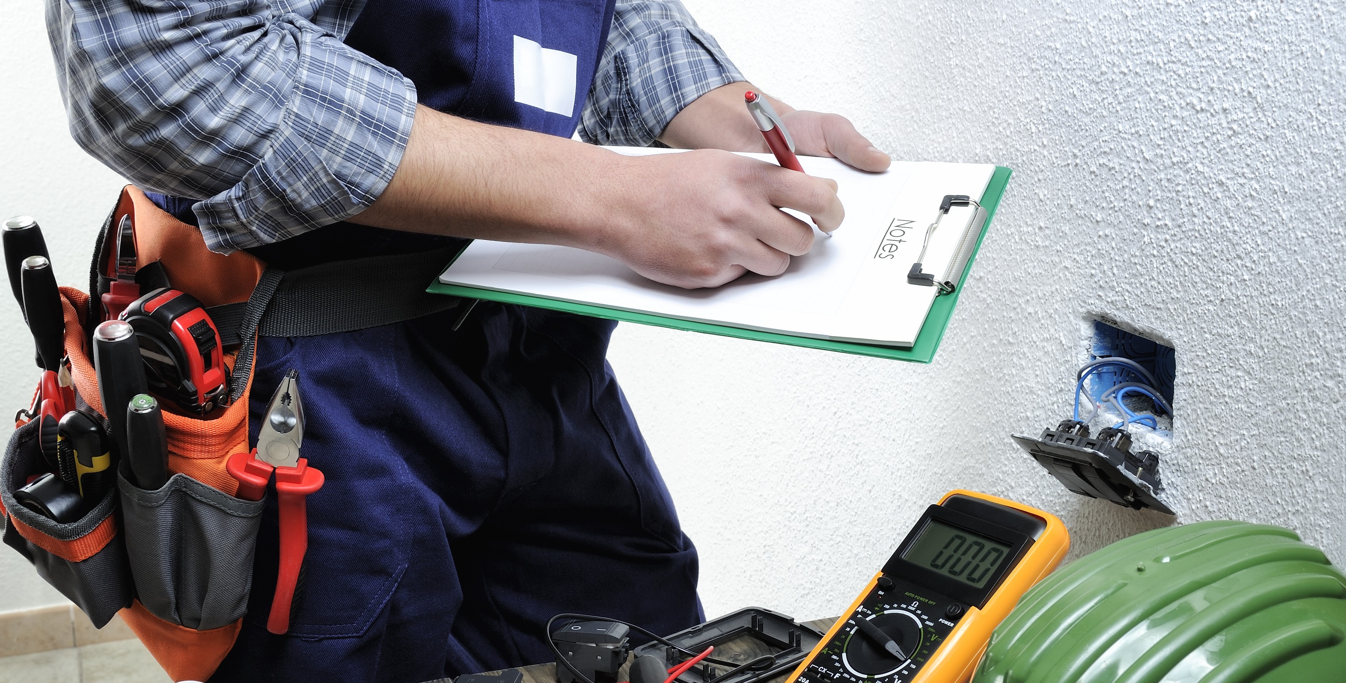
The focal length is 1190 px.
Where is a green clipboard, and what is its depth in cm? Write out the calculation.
Position in the image: (855, 348)
Endpoints: (431, 291), (960, 295)
Size in pixels = √((960 − 431)² + (295 − 291)²) = 529 px
True size ≈ 26.7 cm
Depth = focal length × true size ÷ size in pixels = 1190 × 26.7 ÷ 529 = 60.1 cm
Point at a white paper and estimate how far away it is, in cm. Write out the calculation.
Position in the image: (784, 301)
Endpoints: (440, 280), (957, 240)
Size in pixels = √((957 − 440)² + (280 − 240)²) = 519 px
True size ≈ 29.5 cm
Depth = focal length × true size ÷ size in pixels = 1190 × 29.5 ÷ 519 = 67.6 cm
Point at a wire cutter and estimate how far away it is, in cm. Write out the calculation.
Position in the image: (287, 486)
Endpoints: (284, 632), (289, 371)
Size in pixels = √((289 − 284)² + (632 − 371)²) = 261 px
True size ≈ 15.5 cm
Depth = focal length × true size ÷ size in pixels = 1190 × 15.5 ÷ 261 = 70.7 cm
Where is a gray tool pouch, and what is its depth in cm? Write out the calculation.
Position in the image: (190, 550)
Endpoints: (159, 489), (228, 624)
Size in pixels = √((228 − 159)² + (624 − 489)²) = 152 px
True size ≈ 9.0 cm
Depth = focal length × true size ÷ size in pixels = 1190 × 9.0 ÷ 152 = 70.5 cm
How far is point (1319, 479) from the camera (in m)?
0.647
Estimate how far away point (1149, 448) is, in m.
0.758
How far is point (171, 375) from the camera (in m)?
0.691
